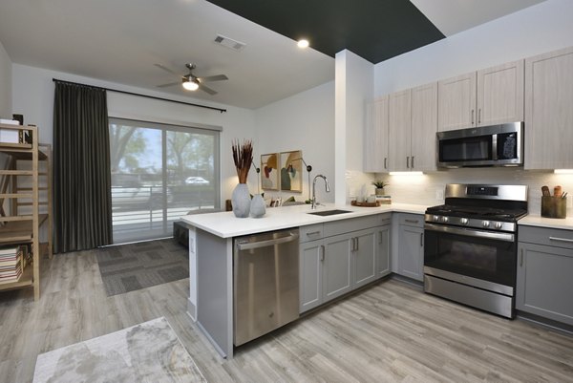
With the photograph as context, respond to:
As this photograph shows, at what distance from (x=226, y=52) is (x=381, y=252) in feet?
10.7

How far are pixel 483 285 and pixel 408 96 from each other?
2175 millimetres

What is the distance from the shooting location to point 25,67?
403cm

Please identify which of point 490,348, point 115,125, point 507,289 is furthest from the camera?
point 115,125

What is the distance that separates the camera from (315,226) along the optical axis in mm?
2295

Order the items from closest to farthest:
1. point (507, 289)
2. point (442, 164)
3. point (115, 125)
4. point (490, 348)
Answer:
point (490, 348) < point (507, 289) < point (442, 164) < point (115, 125)

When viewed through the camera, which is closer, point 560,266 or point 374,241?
point 560,266

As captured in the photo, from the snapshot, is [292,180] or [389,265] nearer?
[389,265]

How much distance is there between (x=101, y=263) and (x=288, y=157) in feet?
12.2

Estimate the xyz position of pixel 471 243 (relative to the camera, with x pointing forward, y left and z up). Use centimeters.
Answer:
(249, -176, -49)

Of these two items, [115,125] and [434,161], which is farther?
[115,125]

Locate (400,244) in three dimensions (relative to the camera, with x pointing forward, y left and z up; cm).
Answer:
(311, -135, -62)

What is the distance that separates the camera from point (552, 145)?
226cm

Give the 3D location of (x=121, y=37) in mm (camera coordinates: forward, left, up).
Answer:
(3203, 2015, 1881)

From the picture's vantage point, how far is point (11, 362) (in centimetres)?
177

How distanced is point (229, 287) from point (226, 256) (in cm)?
22

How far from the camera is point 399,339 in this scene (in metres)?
2.04

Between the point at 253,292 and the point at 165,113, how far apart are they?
4.66 meters

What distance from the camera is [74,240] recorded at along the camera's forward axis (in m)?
4.32

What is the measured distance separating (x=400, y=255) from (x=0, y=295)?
14.4 feet

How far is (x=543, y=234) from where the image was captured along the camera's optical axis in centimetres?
213

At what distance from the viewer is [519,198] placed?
8.55 ft

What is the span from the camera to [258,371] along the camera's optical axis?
171cm
